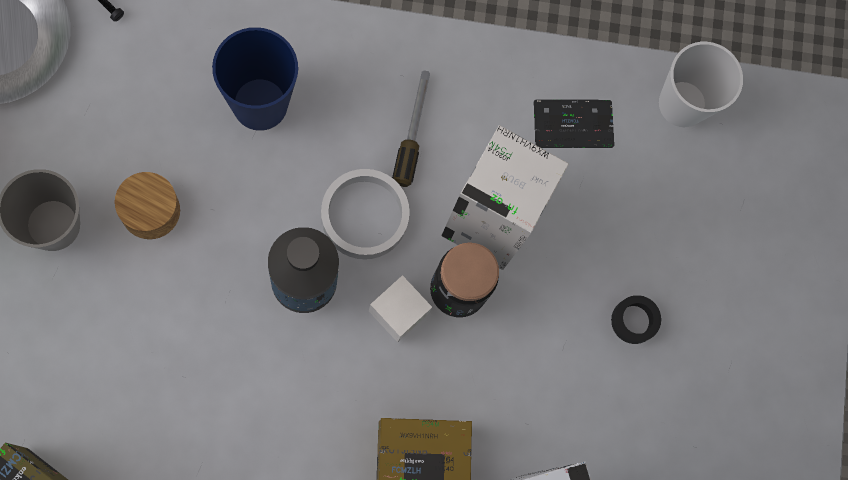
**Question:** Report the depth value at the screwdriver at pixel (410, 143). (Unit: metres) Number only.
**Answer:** 1.36

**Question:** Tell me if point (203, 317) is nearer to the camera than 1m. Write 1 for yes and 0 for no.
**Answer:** 0

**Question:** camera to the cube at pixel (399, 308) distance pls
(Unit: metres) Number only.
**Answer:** 1.30

